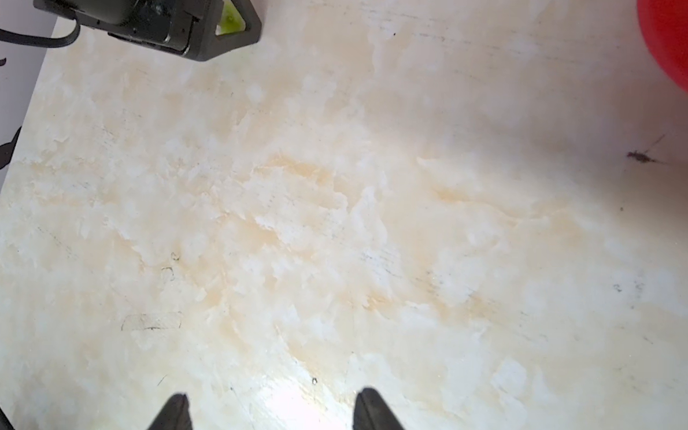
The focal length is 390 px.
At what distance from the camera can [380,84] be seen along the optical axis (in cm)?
25.6

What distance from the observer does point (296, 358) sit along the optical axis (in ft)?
0.860

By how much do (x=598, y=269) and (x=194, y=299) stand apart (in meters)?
0.253

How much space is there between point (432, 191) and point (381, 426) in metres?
0.172

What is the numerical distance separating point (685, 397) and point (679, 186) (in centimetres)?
8.6

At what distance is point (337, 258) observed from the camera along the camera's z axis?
25.8cm

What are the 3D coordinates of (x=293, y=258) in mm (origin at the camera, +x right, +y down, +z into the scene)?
(-37, 27, 268)

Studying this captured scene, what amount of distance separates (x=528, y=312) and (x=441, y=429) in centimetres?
7.5

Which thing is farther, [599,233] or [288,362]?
[288,362]

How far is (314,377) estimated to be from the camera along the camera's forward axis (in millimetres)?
257

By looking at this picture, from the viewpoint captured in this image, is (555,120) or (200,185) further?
(200,185)

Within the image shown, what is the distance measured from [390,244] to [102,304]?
0.267 m

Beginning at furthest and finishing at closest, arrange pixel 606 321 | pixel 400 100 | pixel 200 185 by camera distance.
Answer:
pixel 200 185, pixel 400 100, pixel 606 321

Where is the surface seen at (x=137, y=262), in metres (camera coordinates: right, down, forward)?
(-0.182, 0.039, 0.316)

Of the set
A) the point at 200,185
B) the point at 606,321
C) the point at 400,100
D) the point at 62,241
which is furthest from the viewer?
the point at 62,241

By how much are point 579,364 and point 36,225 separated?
18.58 inches

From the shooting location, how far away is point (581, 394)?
214 millimetres

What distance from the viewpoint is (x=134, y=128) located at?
329 millimetres

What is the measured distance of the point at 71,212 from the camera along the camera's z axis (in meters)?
0.352

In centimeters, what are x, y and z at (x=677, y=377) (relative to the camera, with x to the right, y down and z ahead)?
(14.1, 6.5, 20.4)

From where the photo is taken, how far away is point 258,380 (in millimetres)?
270

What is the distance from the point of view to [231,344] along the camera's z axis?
27.9 centimetres
